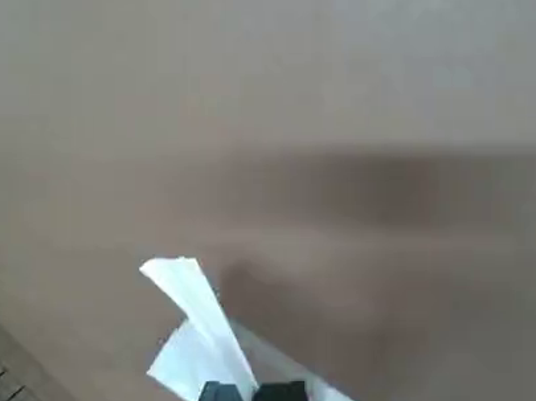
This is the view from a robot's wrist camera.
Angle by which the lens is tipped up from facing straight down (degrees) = 20
